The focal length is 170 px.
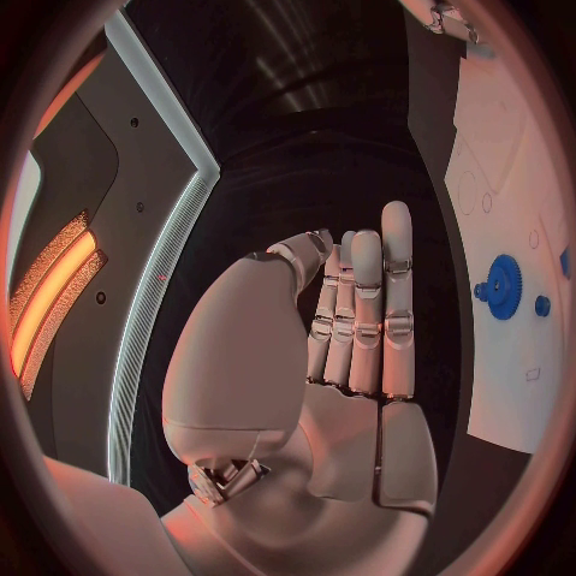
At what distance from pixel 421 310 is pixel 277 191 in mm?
979

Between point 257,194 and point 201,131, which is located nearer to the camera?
point 257,194

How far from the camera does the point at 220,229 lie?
1.136 m

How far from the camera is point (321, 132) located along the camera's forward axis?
1.049 m

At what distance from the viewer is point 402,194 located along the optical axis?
67.1 centimetres

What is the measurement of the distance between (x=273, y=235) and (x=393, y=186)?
2.334 ft

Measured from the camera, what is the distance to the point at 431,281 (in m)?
0.500

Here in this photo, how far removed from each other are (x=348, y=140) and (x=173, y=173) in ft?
4.924

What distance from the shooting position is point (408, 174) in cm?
68.2

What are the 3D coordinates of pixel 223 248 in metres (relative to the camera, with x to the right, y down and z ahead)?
(-0.445, -0.218, 1.053)

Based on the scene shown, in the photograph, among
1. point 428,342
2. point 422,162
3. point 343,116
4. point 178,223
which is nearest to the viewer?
point 428,342

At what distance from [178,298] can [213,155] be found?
1.305 m

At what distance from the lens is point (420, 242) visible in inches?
22.75

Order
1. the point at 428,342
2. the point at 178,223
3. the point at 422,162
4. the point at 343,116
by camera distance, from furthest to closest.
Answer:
the point at 178,223 > the point at 343,116 > the point at 422,162 > the point at 428,342

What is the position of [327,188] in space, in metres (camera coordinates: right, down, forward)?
(0.230, -0.466, 0.864)

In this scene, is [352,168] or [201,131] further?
[201,131]

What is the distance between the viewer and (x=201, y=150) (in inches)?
52.93

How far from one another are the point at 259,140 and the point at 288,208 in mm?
877

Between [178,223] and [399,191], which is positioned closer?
[399,191]

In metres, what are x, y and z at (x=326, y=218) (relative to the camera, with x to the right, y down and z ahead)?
(0.200, -0.292, 0.806)

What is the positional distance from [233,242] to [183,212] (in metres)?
0.702

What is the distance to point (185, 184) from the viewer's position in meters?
1.255

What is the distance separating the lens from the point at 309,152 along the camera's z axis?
1.024 metres
